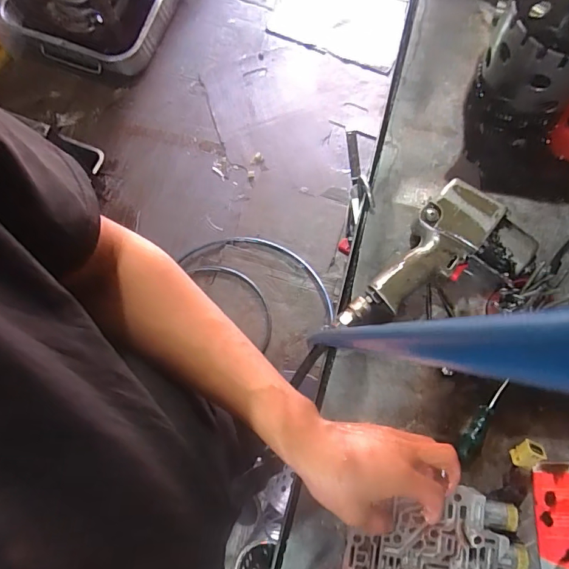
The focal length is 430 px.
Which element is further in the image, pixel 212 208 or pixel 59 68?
pixel 59 68

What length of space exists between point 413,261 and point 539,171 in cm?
28.3

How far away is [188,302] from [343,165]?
1259 mm

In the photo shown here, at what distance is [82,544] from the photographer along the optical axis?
0.222 m

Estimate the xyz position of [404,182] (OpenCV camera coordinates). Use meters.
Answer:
(0.159, -0.133, 0.562)

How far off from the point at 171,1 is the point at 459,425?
1982mm

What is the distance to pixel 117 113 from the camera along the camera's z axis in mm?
1716

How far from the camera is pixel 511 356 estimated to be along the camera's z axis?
51.6 centimetres

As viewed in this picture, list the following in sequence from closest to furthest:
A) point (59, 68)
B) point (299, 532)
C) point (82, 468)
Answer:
1. point (82, 468)
2. point (299, 532)
3. point (59, 68)

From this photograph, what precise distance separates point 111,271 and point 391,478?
27.8 centimetres

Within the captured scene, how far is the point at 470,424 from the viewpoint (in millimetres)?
497

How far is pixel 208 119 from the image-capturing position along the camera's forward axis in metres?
1.642

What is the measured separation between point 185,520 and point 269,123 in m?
1.500

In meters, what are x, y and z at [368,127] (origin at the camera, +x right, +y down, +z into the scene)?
(0.302, -0.552, 1.542)

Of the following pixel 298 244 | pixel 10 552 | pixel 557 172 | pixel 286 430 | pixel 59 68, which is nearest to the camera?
pixel 10 552

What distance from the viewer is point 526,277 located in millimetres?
495

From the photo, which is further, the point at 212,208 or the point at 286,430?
the point at 212,208

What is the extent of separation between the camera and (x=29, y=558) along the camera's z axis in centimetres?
19.7

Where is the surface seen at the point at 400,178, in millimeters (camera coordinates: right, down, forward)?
(154, -138, 563)

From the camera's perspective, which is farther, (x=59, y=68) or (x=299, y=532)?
(x=59, y=68)

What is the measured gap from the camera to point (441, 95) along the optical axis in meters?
0.598

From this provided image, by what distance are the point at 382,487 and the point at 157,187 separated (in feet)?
4.824

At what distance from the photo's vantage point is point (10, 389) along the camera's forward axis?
204 mm
